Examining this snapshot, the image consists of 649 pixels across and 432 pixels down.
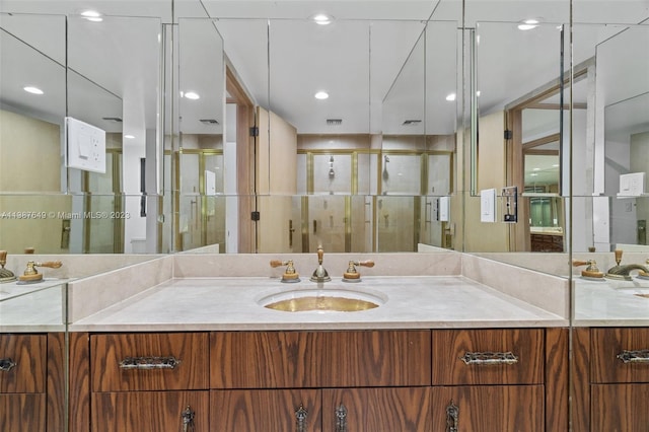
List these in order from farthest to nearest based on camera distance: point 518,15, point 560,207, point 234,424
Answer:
point 518,15
point 560,207
point 234,424

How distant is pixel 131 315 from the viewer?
1.01 m

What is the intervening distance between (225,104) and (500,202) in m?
1.41

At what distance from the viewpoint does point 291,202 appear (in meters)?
1.62

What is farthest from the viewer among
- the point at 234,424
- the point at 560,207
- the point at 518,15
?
the point at 518,15

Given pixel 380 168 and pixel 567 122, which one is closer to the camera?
pixel 567 122

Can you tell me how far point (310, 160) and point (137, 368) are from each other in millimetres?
1111

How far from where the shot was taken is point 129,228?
1.23 metres

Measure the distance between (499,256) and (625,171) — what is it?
0.56 meters

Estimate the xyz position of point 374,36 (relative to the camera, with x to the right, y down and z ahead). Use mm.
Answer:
(255, -915, 1616)

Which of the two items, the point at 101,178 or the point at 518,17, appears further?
the point at 518,17

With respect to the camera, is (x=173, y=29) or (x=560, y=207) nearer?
(x=560, y=207)

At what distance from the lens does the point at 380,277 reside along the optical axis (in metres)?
1.63

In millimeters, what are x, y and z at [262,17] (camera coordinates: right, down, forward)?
(-311, -988, 1585)

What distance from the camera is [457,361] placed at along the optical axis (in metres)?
0.96

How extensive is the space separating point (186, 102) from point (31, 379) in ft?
4.18

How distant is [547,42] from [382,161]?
791 mm

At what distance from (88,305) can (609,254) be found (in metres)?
1.64

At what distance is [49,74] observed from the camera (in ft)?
2.81

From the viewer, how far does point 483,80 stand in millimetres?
1534

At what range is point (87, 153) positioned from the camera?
963mm

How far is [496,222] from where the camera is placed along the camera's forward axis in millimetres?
1437

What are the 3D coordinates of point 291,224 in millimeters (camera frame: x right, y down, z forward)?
(-170, 44, 1637)
